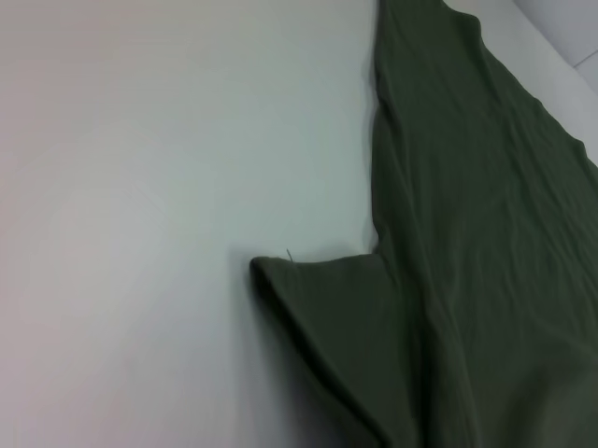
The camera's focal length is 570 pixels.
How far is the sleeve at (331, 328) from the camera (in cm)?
25.8
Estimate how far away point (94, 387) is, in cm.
16.2
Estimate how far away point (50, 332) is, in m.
0.161
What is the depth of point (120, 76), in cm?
23.0
